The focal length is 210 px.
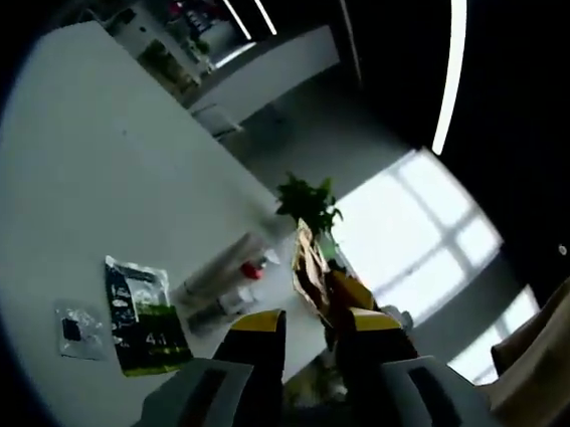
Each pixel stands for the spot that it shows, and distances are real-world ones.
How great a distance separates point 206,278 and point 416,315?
2.315m

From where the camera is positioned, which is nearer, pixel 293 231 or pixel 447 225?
pixel 293 231

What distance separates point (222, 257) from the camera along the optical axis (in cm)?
27.9

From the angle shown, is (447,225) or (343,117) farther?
(343,117)

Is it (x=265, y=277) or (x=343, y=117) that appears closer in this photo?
(x=265, y=277)

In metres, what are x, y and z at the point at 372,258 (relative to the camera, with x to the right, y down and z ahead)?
(0.962, 0.502, 2.186)

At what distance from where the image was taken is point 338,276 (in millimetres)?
157

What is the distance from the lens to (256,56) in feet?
6.815

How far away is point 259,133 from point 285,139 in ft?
1.586

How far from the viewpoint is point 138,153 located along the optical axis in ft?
1.349

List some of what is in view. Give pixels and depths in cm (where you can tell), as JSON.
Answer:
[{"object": "white table", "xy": [77, 174]}, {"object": "potted plant", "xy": [309, 204], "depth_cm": 104.2}, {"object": "bright window", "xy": [419, 224]}, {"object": "green sachet", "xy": [138, 314], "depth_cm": 20.9}, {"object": "white tube", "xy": [218, 264], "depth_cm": 28.1}, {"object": "small clear sachet", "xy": [72, 330]}]

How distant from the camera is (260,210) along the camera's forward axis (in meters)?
1.131

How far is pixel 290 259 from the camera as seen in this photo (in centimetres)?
103.4

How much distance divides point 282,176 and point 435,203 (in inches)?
79.47

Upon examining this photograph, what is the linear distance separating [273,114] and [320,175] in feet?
4.749

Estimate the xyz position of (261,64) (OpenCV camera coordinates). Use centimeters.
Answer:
(-33.9, -182.3, 215.3)

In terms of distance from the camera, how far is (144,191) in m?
0.375

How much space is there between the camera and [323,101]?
3.070m
